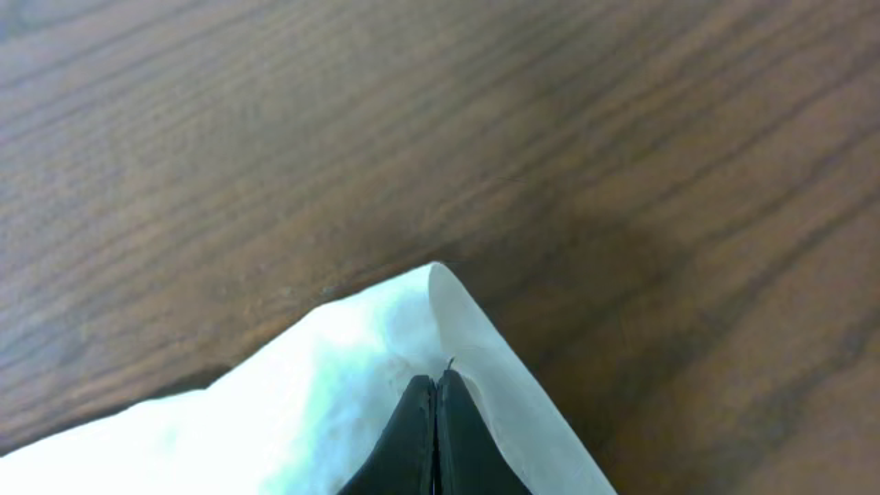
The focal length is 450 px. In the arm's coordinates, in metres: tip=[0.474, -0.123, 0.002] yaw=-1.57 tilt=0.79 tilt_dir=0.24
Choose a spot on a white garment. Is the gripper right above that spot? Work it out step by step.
White garment: pixel (267, 433)
Spot straight below the gripper: (444, 408)
Offset right in the picture ~ -0.042 m
Offset up in the picture ~ -0.006 m
Picture right, in the arm's axes = (cos(yaw), sin(yaw)) = (cos(-1.57), sin(-1.57)) = (0.001, -1.000)
Picture up, in the arm's axes = (-sin(yaw), cos(yaw)) = (1.000, 0.001)
Move = offset right * picture right + offset up * picture up = -0.042 * (0.001, -1.000) + (-0.006) * (1.000, 0.001) = (-0.006, 0.042) m
Goal = tip + move = (0.474, -0.123) + (-0.006, 0.042) = (0.468, -0.081) m
Length of the move = sqrt((-0.006)**2 + 0.042**2) = 0.042 m
Lined up (within 0.02 m)? 0.042 >= 0.02, so no
